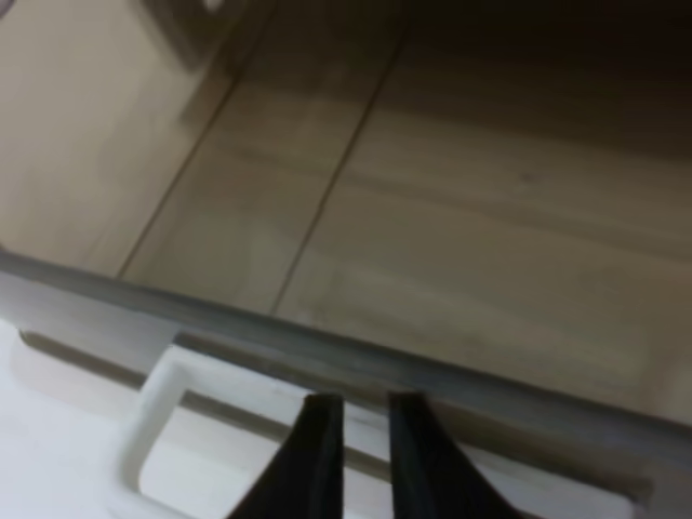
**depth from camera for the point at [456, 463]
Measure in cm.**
9.1 cm

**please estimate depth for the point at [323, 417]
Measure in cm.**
10.5 cm

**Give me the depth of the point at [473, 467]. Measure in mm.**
90 mm

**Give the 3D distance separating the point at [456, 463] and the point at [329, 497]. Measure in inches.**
0.8 in

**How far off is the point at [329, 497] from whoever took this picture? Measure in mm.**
98 mm

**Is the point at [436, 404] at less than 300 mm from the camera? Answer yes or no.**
yes

